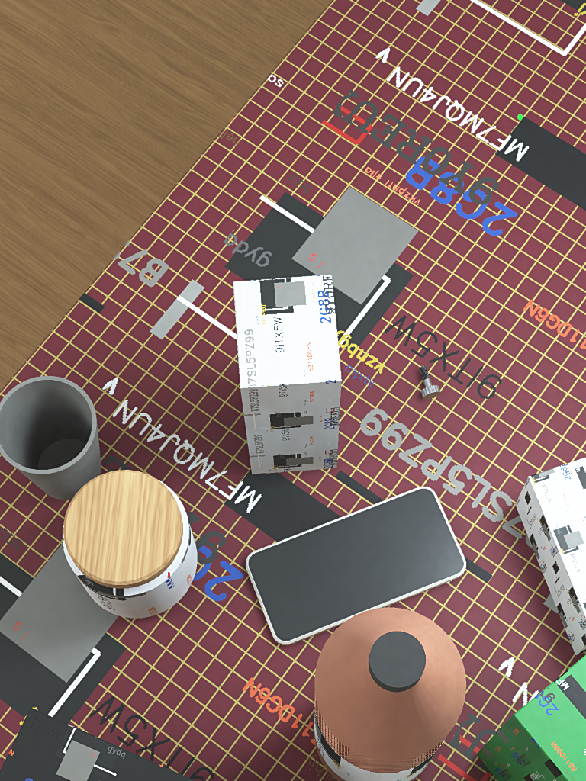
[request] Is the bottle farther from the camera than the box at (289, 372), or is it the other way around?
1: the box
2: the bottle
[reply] 1: the box
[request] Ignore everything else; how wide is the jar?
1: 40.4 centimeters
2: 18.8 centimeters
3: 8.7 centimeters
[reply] 3: 8.7 centimeters
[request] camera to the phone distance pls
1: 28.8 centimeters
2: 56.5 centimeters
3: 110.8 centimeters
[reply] 3: 110.8 centimeters
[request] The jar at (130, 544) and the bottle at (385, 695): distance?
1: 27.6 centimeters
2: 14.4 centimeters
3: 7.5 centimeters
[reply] 1: 27.6 centimeters
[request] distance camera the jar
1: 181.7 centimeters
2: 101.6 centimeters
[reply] 2: 101.6 centimeters
